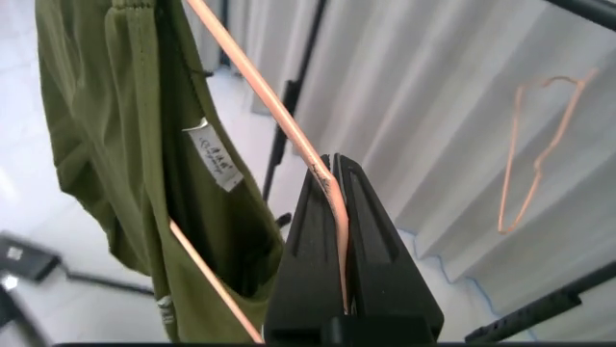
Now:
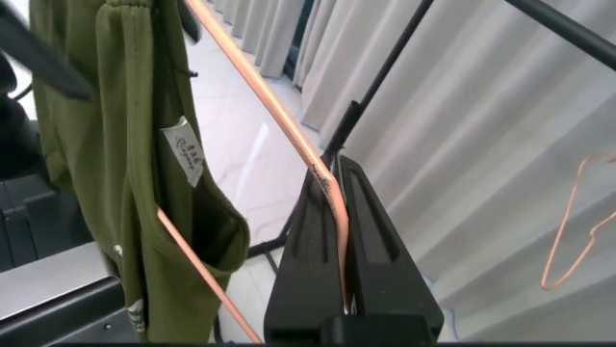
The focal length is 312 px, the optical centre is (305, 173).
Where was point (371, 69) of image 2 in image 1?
[305, 40]
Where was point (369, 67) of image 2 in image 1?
[303, 38]
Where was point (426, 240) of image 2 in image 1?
[402, 195]
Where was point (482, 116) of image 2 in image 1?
[424, 63]
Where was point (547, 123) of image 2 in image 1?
[485, 57]
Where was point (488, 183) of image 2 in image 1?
[444, 129]
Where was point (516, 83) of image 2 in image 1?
[448, 23]
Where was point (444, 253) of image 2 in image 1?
[418, 206]
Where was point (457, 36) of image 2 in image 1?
out of view
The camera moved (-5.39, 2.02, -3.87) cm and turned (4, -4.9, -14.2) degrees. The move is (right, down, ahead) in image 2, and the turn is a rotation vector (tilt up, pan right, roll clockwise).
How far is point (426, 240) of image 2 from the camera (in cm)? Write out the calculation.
Same point in image 1: (402, 195)
Lens distortion: small
With the camera's turn undone = (402, 195) rotated by (-4, 4.9, 14.2) degrees = (421, 245)
Parallax in x = 421 − 426 = -5 px, too small to triangulate
Depth by eye ≈ 143.2 cm
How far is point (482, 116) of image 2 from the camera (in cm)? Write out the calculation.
Same point in image 1: (424, 63)
Lens distortion: small
With the camera's turn undone = (424, 63) rotated by (-4, 4.9, 14.2) degrees = (474, 119)
Parallax in x = 474 − 482 = -8 px, too small to triangulate
Depth by eye ≈ 113.7 cm
